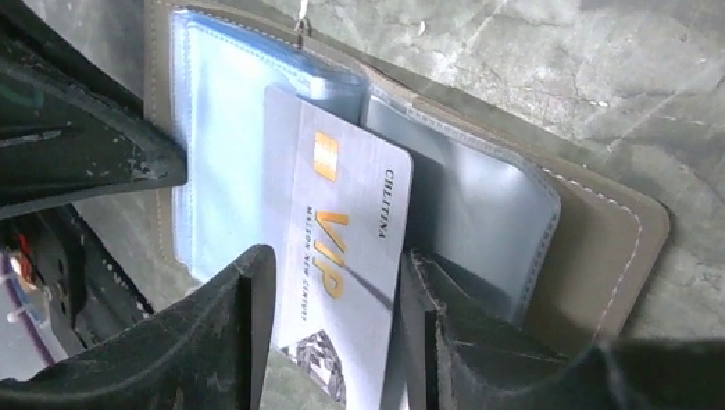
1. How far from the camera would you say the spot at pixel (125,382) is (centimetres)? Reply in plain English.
Somewhere near 6.7 cm.
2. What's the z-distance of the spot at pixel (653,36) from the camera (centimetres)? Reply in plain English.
Maybe 10.2 cm.
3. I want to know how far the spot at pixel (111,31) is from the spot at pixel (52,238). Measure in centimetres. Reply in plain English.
~15.5 cm
